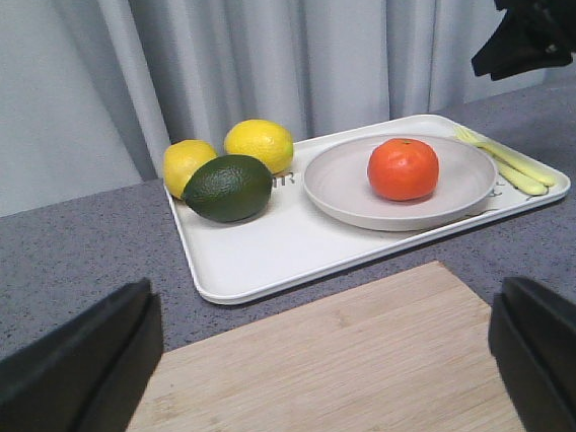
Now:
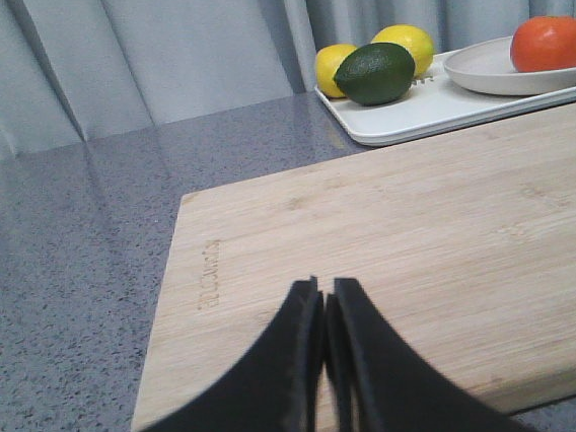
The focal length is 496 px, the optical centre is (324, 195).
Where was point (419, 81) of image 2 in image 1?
[279, 180]
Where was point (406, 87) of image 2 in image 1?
[264, 202]
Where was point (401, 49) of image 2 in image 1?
[255, 163]
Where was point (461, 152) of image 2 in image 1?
[312, 351]
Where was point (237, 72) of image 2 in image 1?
[69, 161]
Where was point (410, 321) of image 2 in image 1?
out of view
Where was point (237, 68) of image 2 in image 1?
[69, 157]
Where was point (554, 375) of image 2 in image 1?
out of view
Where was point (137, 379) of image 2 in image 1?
out of view
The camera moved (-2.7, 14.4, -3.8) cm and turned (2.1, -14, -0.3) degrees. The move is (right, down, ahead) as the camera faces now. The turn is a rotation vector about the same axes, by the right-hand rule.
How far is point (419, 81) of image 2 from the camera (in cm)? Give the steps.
Match in image 1: (279, 180)
Lens distortion: small
With the camera's turn undone = (279, 180) rotated by (-2.1, 14, 0.3) degrees = (401, 198)
Disparity in y = 198 - 81 = 117 px
Pixels from centre = 198 - 195 = 3 px
Depth = (focal length * move down - pixels from centre * move ahead) / disparity = (496 * 14.4 - 3 * (-3.8)) / 117 = (7142.4 - (-11.4)) / 117 = 7153.8 / 117 = 61.1 cm
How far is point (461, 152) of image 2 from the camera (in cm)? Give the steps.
Match in image 1: (312, 351)
Lens distortion: small
With the camera's turn undone = (312, 351) rotated by (-2.1, 14, 0.3) degrees = (435, 376)
Disparity in y = 376 - 152 = 224 px
Pixels from centre = 376 - 195 = 181 px
Depth = (focal length * move down - pixels from centre * move ahead) / disparity = (496 * 14.4 - 181 * (-3.8)) / 224 = (7142.4 - (-687.8)) / 224 = 7830.2 / 224 = 35.0 cm
